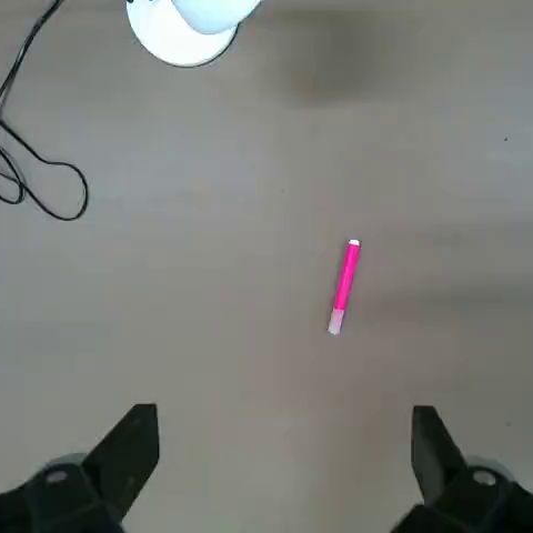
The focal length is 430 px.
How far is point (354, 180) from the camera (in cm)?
56.9
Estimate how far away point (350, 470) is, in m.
0.637
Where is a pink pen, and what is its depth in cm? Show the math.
Location: (354, 244)
Endpoints: (332, 334), (355, 240)
Apparent size = sqrt((355 - 332)^2 + (334 - 240)^2) = 97 px
Physical size: about 13.3 cm
Distance from the camera = focal length * physical size / apparent size = 430 * 13.3 / 97 = 59.0 cm
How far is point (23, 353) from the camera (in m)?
0.613
